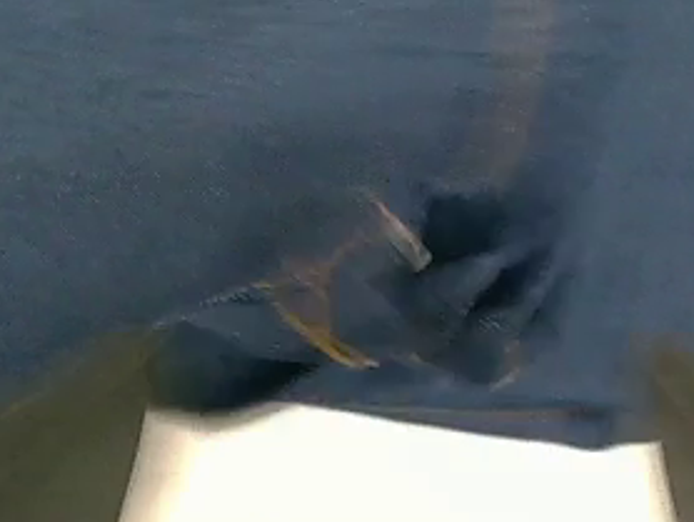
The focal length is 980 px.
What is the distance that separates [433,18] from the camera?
0.294 metres

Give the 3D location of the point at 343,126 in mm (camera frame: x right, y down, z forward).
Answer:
(-1, -41, 298)

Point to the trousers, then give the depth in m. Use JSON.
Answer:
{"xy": [450, 8], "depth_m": 0.295}

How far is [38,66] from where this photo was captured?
0.276m

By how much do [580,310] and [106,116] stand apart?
0.549 feet

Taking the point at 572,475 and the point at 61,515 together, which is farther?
the point at 572,475

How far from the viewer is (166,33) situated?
0.280 metres

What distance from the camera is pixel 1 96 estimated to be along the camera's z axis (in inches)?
10.89

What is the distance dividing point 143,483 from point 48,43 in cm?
14.2

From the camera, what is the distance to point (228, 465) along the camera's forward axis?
330 mm

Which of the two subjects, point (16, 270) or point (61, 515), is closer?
point (61, 515)

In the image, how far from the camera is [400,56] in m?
0.296

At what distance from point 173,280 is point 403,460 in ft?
0.347

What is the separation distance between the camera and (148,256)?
0.976ft

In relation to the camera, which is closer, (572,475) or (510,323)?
(510,323)

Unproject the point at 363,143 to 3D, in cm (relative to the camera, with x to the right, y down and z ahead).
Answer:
(0.5, -3.6, 30.1)

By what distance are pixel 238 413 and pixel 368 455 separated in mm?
49

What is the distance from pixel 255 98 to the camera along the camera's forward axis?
0.954 ft
